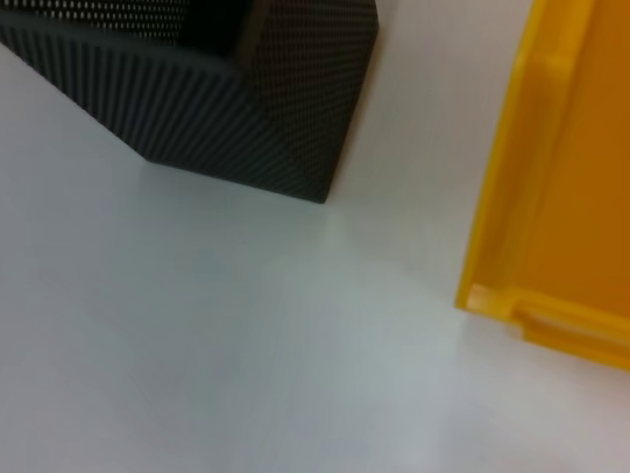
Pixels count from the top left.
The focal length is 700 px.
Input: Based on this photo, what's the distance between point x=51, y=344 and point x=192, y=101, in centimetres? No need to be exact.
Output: 12
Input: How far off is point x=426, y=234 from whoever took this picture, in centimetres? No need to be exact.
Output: 24
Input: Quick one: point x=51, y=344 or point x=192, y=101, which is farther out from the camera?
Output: point x=51, y=344
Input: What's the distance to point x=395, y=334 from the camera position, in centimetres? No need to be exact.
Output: 23
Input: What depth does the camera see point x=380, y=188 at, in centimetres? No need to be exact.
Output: 25
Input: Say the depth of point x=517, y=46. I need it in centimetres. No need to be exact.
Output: 25
